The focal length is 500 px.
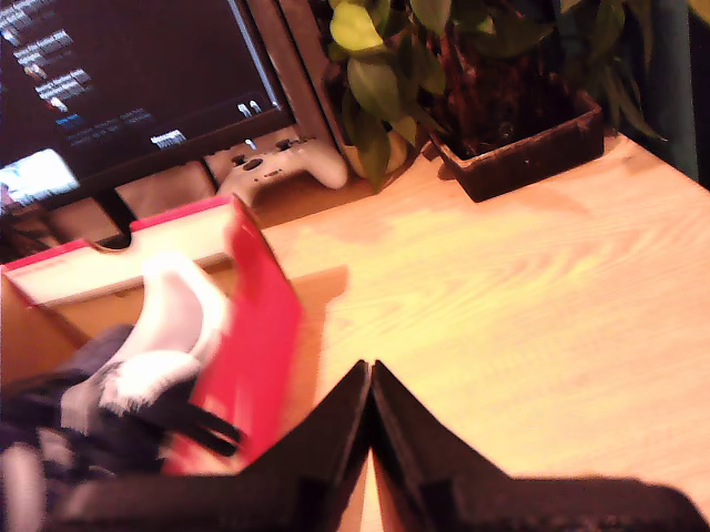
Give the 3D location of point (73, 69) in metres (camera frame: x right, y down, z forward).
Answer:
(-0.238, -0.163, 0.420)

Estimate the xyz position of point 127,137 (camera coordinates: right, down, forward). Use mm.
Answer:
(-207, -114, 449)

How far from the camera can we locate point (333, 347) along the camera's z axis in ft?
1.203

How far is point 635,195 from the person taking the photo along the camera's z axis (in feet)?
1.247

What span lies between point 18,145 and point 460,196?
1.330 ft

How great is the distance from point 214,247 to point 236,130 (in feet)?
0.449

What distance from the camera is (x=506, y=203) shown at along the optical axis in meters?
0.431

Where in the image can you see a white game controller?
[277, 166]

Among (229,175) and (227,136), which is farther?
(229,175)

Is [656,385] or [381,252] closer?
[656,385]

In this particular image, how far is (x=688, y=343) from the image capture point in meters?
0.271

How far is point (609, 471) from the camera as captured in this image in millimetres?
235

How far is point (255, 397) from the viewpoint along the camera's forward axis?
313mm

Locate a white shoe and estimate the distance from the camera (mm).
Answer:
(166, 321), 295 mm

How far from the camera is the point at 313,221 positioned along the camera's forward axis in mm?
532

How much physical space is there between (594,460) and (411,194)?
0.314m

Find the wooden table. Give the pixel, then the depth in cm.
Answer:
(533, 299), 33.4 cm

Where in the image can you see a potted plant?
[521,133]

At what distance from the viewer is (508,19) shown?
1.301 ft

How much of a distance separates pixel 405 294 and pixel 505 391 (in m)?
0.119

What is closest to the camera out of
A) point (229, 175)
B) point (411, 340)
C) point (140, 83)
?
point (411, 340)
